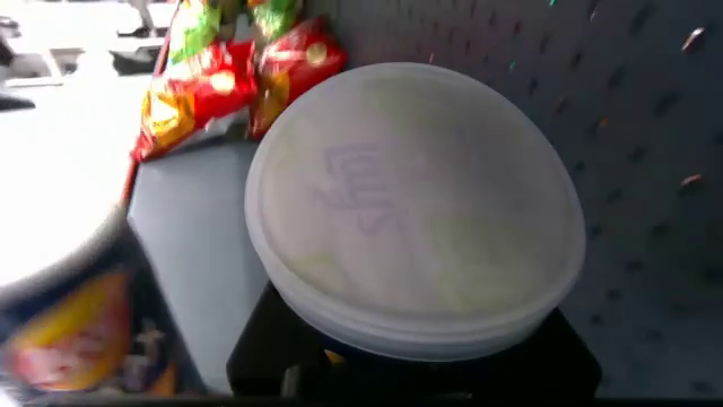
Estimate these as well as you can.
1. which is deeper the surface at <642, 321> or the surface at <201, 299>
The surface at <201, 299> lies farther out.
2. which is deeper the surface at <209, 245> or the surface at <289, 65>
The surface at <289, 65> lies farther out.
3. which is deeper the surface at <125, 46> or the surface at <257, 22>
The surface at <125, 46> lies farther out.
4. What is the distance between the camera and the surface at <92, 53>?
Somewhere near 3196mm.
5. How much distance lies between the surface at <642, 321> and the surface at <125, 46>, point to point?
Somewhere around 3799mm.
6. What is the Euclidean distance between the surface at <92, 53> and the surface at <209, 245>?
roughly 3788mm
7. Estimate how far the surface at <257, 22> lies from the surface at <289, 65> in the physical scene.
Roughly 311mm.
